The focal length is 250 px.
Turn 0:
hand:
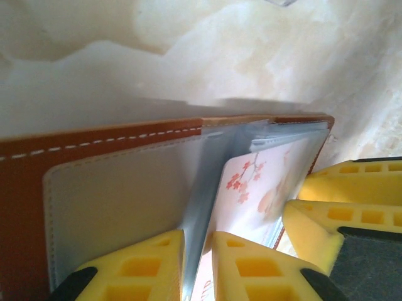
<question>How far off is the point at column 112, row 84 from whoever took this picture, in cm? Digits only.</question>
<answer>6.2</answer>
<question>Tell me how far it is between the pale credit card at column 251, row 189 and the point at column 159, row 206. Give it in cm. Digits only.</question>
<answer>4.3</answer>
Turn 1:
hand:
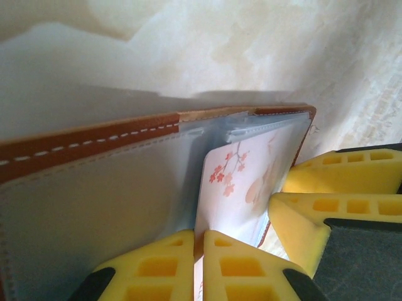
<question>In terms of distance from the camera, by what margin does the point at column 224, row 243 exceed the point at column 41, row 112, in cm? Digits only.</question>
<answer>2.7</answer>
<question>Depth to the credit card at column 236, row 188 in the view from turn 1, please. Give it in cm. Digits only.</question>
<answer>10.0</answer>
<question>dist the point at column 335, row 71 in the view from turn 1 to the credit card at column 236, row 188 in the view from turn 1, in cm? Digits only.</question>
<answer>9.6</answer>
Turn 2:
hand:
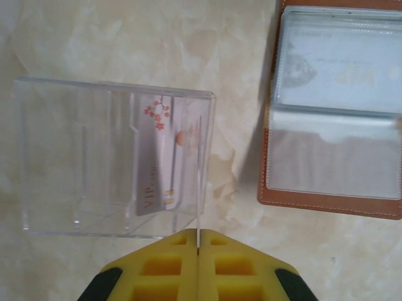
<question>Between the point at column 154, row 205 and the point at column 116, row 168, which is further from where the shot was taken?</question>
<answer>point at column 116, row 168</answer>
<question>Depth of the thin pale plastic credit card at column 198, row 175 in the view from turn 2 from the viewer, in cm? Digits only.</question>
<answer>21.2</answer>
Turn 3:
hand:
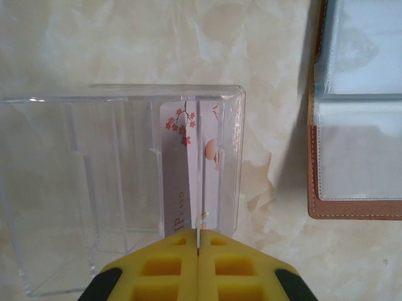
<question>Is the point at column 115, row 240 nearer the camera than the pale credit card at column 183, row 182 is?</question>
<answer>no</answer>
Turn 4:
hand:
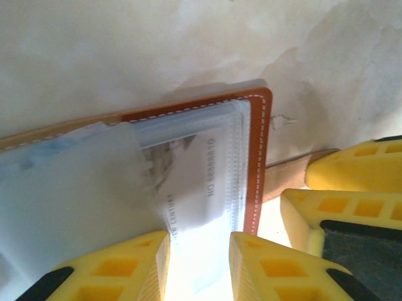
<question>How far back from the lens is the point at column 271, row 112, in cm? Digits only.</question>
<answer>10.5</answer>
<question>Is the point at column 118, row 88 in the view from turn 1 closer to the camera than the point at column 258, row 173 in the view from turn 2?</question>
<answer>yes</answer>
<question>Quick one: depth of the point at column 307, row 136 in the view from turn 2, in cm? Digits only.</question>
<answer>18.4</answer>
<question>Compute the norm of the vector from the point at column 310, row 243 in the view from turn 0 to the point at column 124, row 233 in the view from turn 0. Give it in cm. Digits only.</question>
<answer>8.5</answer>
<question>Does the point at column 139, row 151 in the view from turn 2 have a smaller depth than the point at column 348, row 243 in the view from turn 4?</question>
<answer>no</answer>
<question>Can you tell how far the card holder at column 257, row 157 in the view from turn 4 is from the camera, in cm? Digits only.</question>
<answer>10.7</answer>
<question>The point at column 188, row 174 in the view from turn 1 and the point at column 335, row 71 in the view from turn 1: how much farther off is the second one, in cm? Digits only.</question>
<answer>4.9</answer>
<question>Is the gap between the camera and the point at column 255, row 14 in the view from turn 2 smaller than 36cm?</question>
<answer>yes</answer>
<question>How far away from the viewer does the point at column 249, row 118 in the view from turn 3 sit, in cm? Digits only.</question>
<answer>16.1</answer>
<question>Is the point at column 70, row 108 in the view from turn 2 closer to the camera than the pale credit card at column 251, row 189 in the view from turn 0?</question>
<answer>no</answer>
